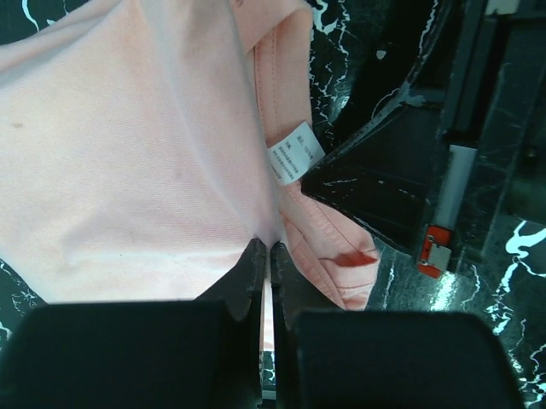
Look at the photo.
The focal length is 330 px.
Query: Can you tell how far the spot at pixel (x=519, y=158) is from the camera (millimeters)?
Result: 96 millimeters
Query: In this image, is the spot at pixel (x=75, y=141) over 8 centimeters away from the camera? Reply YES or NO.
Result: YES
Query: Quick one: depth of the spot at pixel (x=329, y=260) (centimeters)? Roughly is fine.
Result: 21 centimeters
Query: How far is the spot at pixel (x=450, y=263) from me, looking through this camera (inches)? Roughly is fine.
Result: 5 inches
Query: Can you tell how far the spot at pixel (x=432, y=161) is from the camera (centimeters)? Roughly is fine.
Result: 11 centimeters
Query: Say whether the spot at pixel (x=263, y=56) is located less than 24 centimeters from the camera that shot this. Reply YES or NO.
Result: YES
